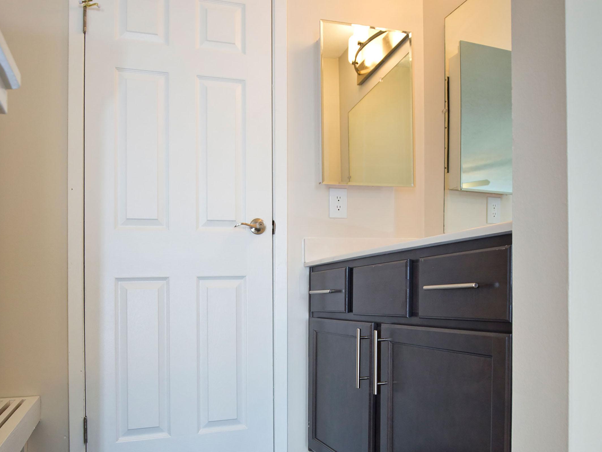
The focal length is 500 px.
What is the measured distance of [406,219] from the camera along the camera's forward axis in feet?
7.08

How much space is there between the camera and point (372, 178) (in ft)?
6.75

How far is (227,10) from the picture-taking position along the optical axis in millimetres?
1978

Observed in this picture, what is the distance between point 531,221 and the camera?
701mm

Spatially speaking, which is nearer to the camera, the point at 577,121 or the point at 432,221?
the point at 577,121

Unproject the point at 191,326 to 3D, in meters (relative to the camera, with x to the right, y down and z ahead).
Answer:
(-0.41, 0.38, 1.87)

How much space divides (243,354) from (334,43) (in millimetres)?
1301

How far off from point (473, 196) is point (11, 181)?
1.64m

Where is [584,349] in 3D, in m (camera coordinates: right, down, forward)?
(0.36, 0.16, 0.64)

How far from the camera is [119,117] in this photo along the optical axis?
1.84 meters

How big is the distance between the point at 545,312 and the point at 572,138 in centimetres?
23

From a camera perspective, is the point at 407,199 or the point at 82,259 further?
the point at 407,199

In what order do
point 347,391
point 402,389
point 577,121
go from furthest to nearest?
point 347,391
point 402,389
point 577,121

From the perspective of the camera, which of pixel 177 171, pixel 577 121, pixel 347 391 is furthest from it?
pixel 177 171

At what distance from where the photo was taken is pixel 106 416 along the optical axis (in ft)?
5.82

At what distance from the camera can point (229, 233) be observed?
194 cm

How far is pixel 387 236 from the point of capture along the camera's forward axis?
213 centimetres

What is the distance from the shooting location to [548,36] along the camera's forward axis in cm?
68

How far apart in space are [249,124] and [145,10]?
57 cm

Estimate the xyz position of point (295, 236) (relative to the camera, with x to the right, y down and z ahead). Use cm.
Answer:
(-2, 4, 202)

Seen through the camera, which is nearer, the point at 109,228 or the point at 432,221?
the point at 109,228

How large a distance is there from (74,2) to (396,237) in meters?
1.54

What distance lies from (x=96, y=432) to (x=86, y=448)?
0.20 ft
